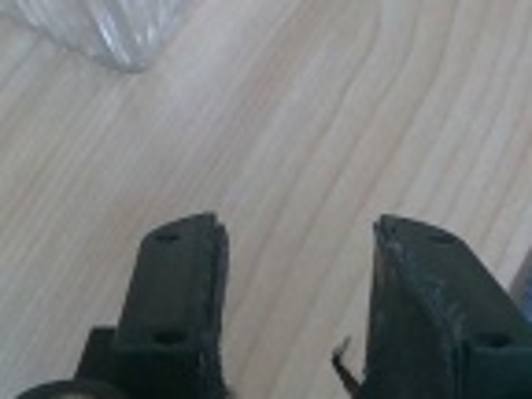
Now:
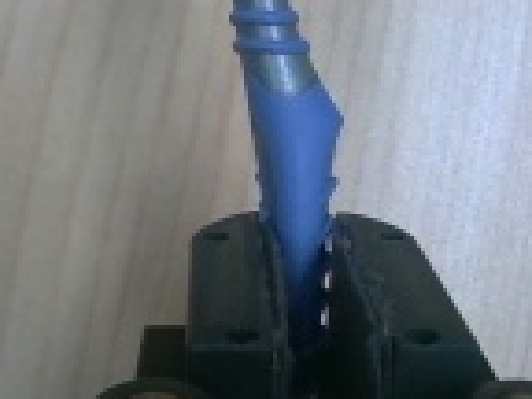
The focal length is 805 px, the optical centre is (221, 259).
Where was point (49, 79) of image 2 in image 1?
[357, 210]
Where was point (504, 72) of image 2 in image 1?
out of view
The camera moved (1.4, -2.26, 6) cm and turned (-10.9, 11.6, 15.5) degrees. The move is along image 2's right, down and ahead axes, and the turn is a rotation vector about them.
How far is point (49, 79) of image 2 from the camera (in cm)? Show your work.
Same point in image 1: (357, 210)
Lens distortion: small
With the camera's turn undone = (357, 210) rotated by (10.9, -11.6, -15.5) degrees = (157, 42)
Parallax in x = 157 - 49 = 108 px
Pixels from centre = 157 - 221 = -64 px
Depth = (focal length * move right - pixels from centre * move ahead) / parallax = (805 * 1.4 - (-64) * 6) / 108 = (1127 - (-384)) / 108 = 1511 / 108 = 14.0 cm
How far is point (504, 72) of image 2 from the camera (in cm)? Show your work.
Same point in image 1: out of view, so can't triangulate
Depth by eye ~ 14.3 cm
